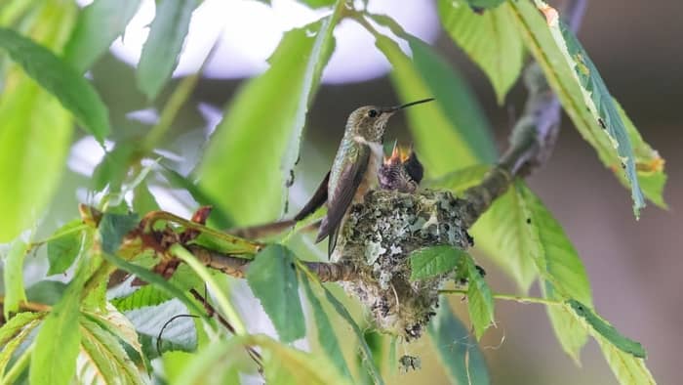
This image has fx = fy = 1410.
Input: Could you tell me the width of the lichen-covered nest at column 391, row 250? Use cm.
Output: About 4.4 centimetres, judging by the image.
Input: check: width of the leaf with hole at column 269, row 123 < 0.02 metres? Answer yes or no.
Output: No
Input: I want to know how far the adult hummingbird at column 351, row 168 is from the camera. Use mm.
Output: Close to 501 millimetres.
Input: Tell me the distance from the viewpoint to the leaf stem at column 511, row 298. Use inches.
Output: It's 16.6 inches away.
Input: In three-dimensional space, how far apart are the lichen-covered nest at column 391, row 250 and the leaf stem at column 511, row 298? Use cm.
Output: About 7.7 centimetres.
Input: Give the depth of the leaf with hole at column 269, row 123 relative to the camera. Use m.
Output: Around 0.533 metres.
